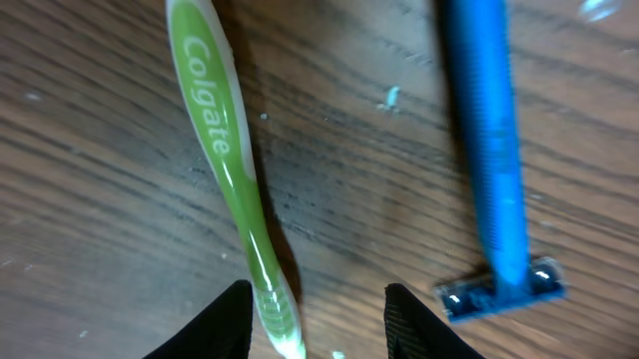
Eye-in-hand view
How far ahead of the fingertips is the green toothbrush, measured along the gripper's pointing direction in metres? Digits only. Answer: 0.007
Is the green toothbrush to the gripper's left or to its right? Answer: left
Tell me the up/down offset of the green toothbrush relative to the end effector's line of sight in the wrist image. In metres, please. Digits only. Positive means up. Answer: 0.065
